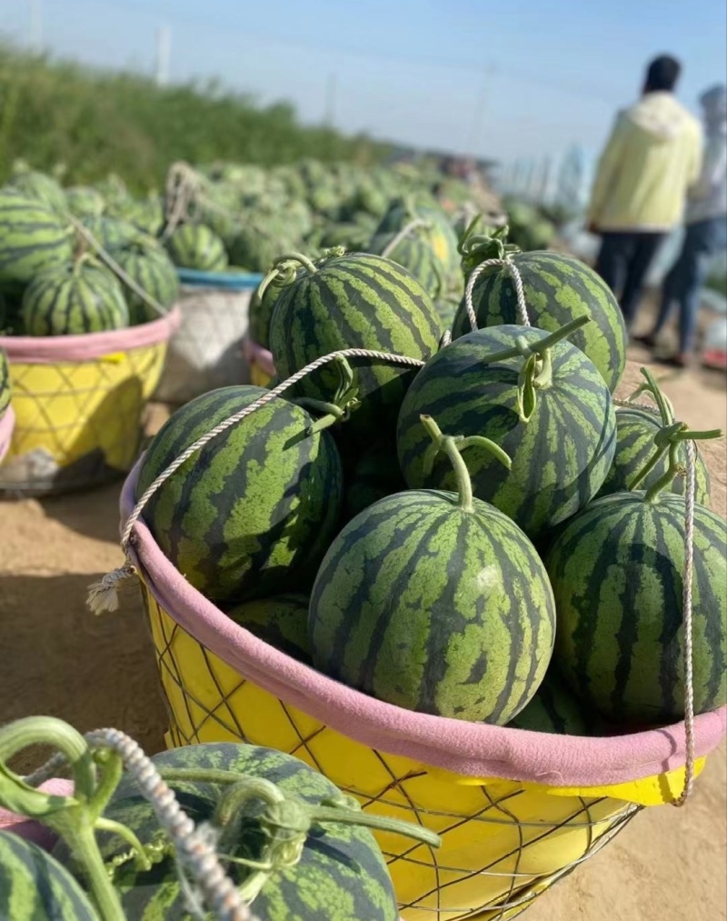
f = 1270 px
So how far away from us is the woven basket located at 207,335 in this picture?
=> 2.781 meters
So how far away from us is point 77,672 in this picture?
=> 1.707 meters
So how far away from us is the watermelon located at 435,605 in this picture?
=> 1.080 meters
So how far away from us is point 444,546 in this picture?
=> 1.097 meters
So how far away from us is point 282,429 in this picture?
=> 1.266 meters
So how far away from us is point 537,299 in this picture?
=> 1.399 meters
